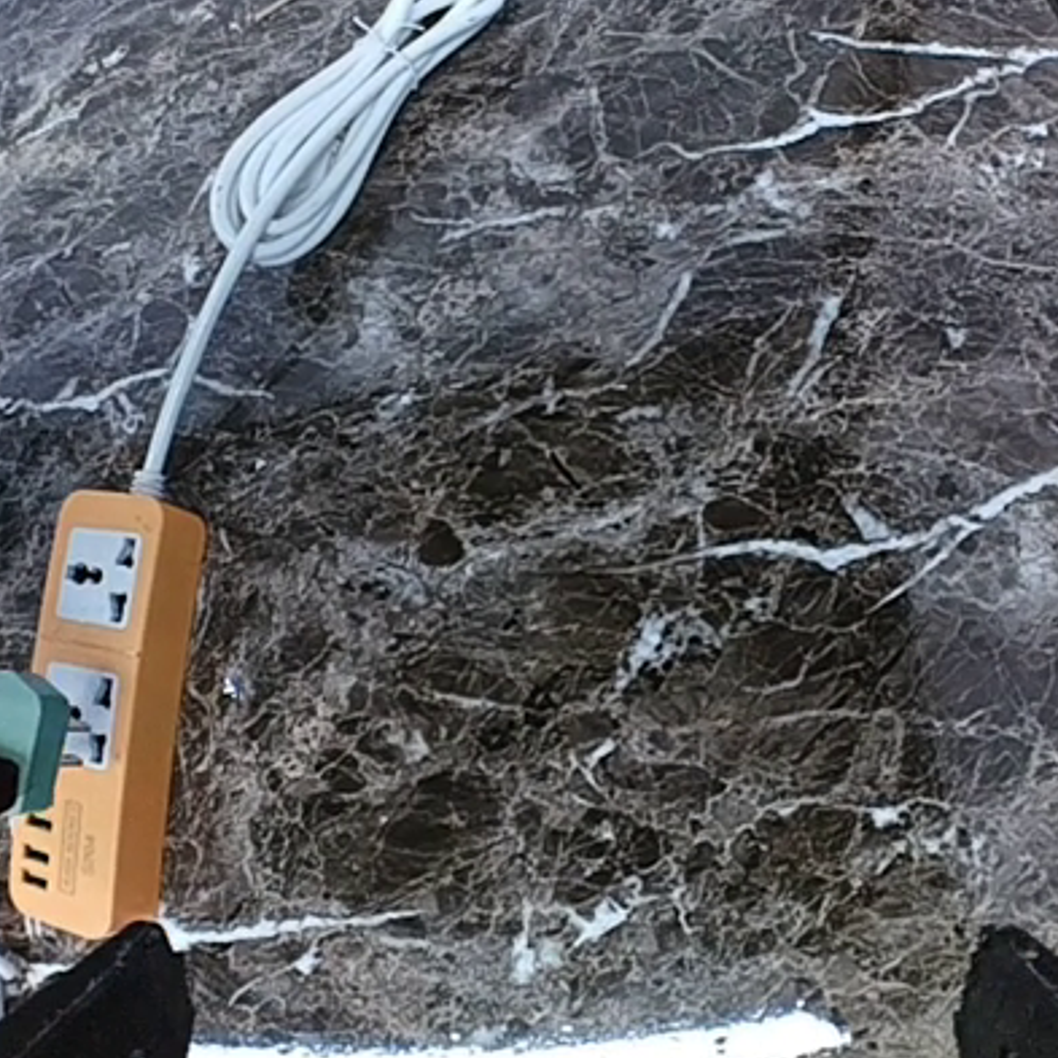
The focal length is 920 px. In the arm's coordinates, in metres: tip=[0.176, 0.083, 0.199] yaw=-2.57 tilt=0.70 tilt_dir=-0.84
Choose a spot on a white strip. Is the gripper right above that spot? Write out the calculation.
White strip: pixel (776, 1040)
Where the gripper would land: (664, 837)
Offset right in the image ~ 0.035 m
Offset up in the image ~ -0.069 m
Image right, in the arm's axes = (cos(yaw), sin(yaw)) = (cos(-2.57), sin(-2.57)) = (-0.841, -0.541)
Image up, in the arm's axes = (-sin(yaw), cos(yaw)) = (0.541, -0.841)
Move = offset right * image right + offset up * image up = 0.035 * (-0.841, -0.541) + (-0.069) * (0.541, -0.841) = (-0.067, 0.039) m
New position = tip + move = (0.176, 0.083) + (-0.067, 0.039) = (0.109, 0.122) m
Length of the move = sqrt((-0.067)**2 + 0.039**2) = 0.078 m
Lined up (within 0.02 m)? 0.078 >= 0.02, so no
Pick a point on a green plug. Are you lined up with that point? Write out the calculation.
Green plug: pixel (12, 712)
Where the gripper would land: (664, 837)
Offset right in the image ~ -0.182 m
Offset up in the image ~ 0.031 m
Image right, in the arm's axes = (cos(yaw), sin(yaw)) = (cos(-2.57), sin(-2.57)) = (-0.841, -0.541)
Image up, in the arm's axes = (-sin(yaw), cos(yaw)) = (0.541, -0.841)
Move = offset right * image right + offset up * image up = -0.182 * (-0.841, -0.541) + 0.031 * (0.541, -0.841) = (0.170, 0.072) m
New position = tip + move = (0.176, 0.083) + (0.170, 0.072) = (0.346, 0.155) m
Length of the move = sqrt(0.170**2 + 0.072**2) = 0.185 m
Lined up (within 0.02 m)? 0.185 >= 0.02, so no
